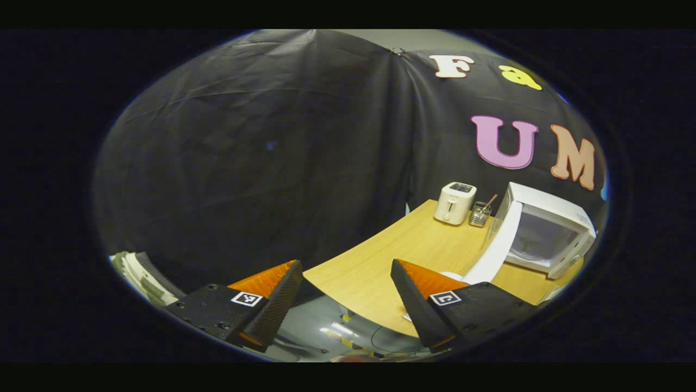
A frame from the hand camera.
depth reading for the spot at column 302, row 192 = 56.7 cm
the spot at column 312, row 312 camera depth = 68.5 cm
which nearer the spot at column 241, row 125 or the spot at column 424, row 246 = The spot at column 241, row 125
